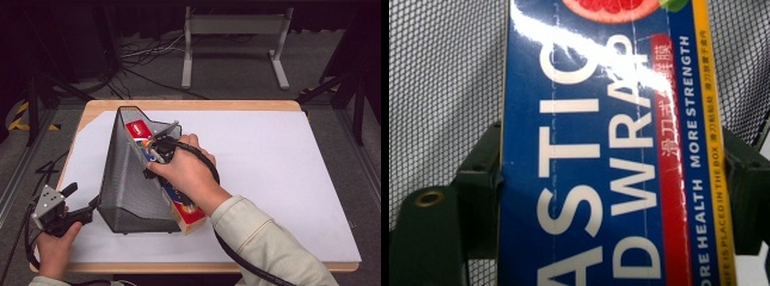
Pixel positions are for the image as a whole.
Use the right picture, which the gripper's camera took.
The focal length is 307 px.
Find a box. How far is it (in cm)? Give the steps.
Position in the image: (603, 159)
Opposite edges: (503, 117), (718, 117)
Size in the image = 718 − 503 = 215 px
Actual size ≈ 5.4 cm
Distance from the camera = focal length × actual size / size in the image = 307 × 5.4 / 215 = 7.7 cm
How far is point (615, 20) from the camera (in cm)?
8.1
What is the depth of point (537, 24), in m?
0.083
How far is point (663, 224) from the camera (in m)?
0.070
